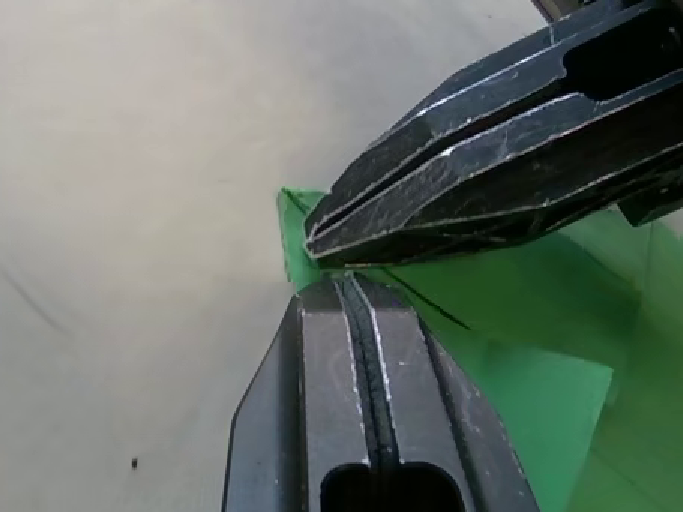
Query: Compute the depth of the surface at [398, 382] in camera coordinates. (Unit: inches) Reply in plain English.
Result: From the lens, the surface at [398, 382] is about 2.7 in away.
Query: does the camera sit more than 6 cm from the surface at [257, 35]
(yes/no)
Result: yes
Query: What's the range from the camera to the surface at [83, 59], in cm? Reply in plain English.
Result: The range from the camera to the surface at [83, 59] is 11.5 cm.
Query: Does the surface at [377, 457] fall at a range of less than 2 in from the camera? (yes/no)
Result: no
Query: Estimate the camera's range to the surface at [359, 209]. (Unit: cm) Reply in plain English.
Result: Measured from the camera, the surface at [359, 209] is 9.9 cm away.
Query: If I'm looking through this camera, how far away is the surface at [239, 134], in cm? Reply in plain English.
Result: Along the camera's viewing axis, the surface at [239, 134] is 12.1 cm out.
